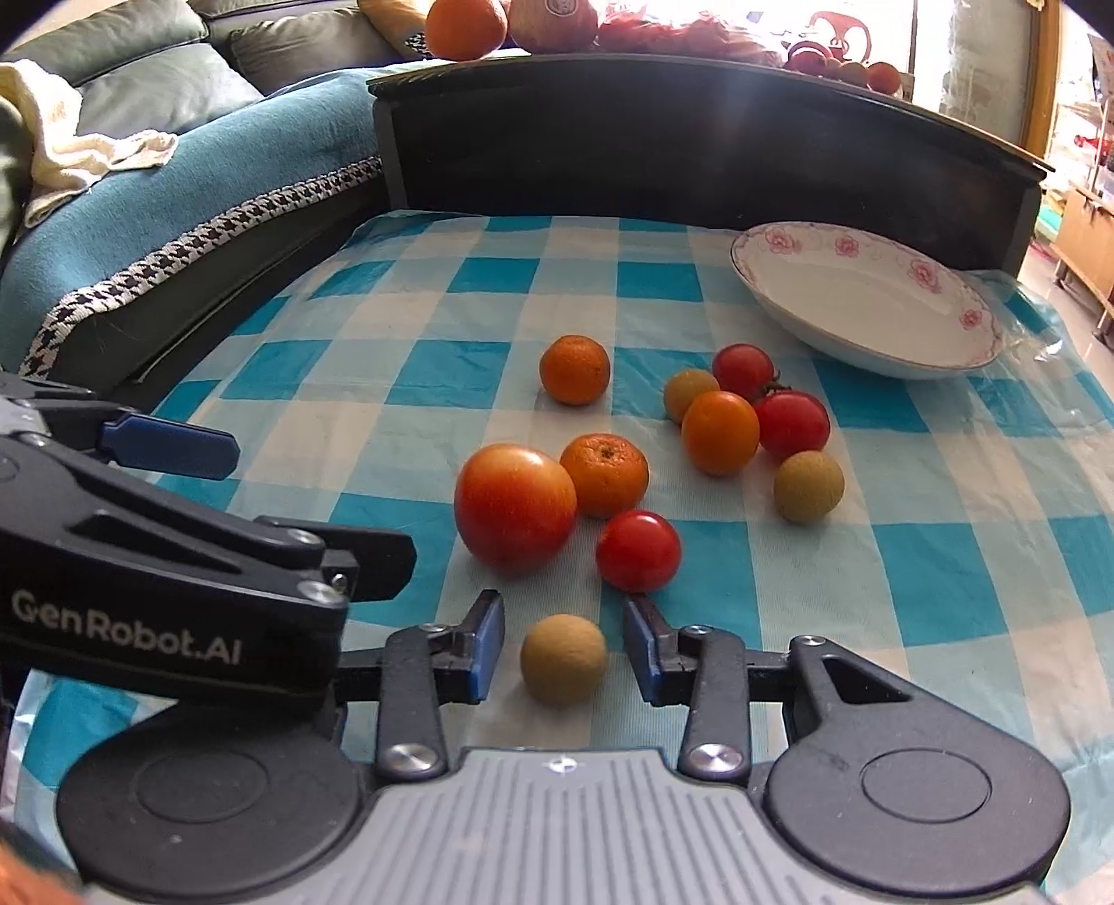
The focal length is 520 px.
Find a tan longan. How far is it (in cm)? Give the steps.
Position in the image: (564, 658)
Endpoints: (519, 661), (607, 661)
Apparent size = 607 - 519 = 88 px
True size: about 2.3 cm
Distance from the camera = focal length * true size / apparent size = 520 * 2.3 / 88 = 13.6 cm
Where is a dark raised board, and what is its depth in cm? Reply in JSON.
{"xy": [696, 132], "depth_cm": 32.1}
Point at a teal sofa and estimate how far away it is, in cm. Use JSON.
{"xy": [174, 208], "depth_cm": 27.0}
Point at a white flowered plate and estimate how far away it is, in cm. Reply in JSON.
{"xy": [864, 298], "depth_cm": 27.7}
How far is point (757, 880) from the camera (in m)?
0.034
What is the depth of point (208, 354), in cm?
32.5
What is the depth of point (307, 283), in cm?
37.9
